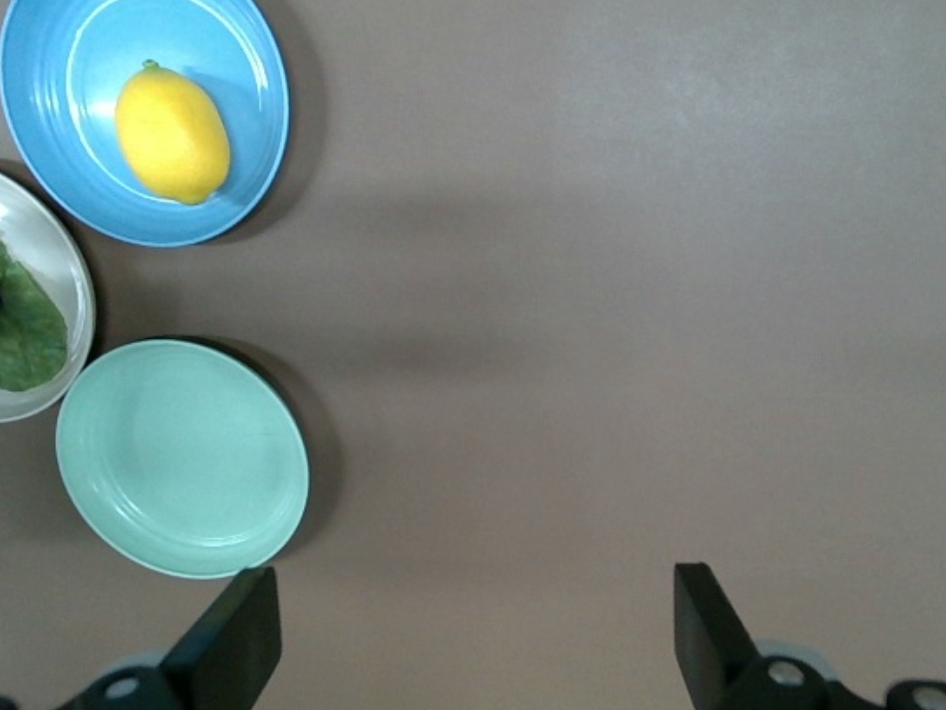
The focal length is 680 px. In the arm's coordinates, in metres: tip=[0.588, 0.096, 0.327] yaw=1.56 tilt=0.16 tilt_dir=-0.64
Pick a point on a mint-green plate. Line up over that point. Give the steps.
Mint-green plate: pixel (179, 456)
Going straight down, the gripper lands at: (545, 300)
Error right in the picture ~ -0.287 m
Error up in the picture ~ -0.124 m
Picture right, in the arm's axes = (cos(yaw), sin(yaw)) = (cos(1.56), sin(1.56)) = (0.011, 1.000)
Picture up, in the arm's axes = (-sin(yaw), cos(yaw)) = (-1.000, 0.011)
Move = error right * picture right + error up * picture up = -0.287 * (0.011, 1.000) + (-0.124) * (-1.000, 0.011) = (0.121, -0.288) m
New position = tip + move = (0.588, 0.096) + (0.121, -0.288) = (0.709, -0.192) m
Length of the move = sqrt(0.121**2 + (-0.288)**2) = 0.312 m
Lined up to begin with (within 0.02 m)? 0.312 >= 0.02, so no
